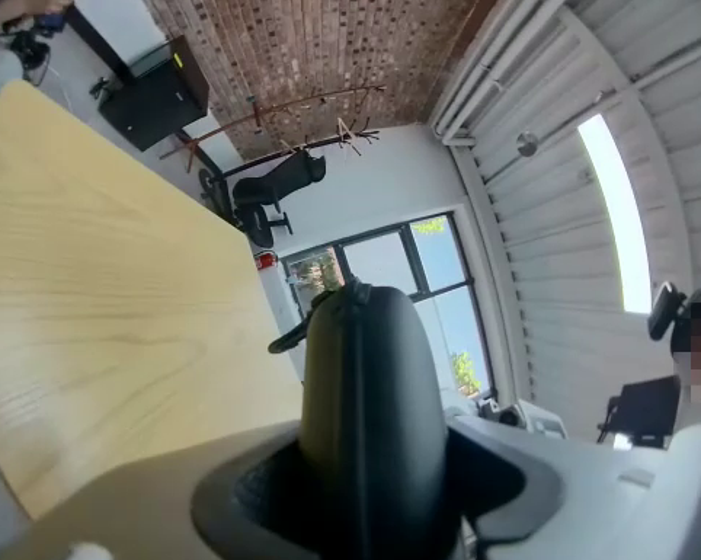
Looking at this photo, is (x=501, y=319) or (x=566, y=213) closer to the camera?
(x=566, y=213)

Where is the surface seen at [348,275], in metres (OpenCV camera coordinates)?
(-0.025, -0.050, 2.412)

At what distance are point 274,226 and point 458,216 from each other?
2.032m

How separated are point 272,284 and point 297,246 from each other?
17.50 inches

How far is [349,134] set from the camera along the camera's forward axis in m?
1.899

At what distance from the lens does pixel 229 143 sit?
1.822 meters

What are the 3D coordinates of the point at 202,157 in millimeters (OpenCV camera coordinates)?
(-1391, -1167, 1793)

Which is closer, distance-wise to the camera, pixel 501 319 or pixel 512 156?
pixel 512 156

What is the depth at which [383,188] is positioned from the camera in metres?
2.255

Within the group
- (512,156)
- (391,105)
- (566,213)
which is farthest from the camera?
(391,105)

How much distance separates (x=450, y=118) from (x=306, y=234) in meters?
1.880

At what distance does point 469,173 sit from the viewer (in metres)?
2.188

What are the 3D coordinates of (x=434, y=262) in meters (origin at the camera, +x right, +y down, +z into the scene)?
(0.968, -0.219, 2.448)

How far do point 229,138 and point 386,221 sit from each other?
1705mm

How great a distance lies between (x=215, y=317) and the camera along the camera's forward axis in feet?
1.094

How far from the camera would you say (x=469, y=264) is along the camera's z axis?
7.951ft

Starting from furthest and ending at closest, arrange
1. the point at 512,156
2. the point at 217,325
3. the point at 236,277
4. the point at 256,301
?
1. the point at 512,156
2. the point at 256,301
3. the point at 236,277
4. the point at 217,325

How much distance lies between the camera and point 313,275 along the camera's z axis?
7.896 ft

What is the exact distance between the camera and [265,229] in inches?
74.98

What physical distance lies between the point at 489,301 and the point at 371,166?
6.541ft

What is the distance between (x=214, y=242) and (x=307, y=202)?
193.7 centimetres

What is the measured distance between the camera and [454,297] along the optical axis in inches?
95.36

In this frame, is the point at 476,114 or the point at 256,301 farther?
the point at 476,114
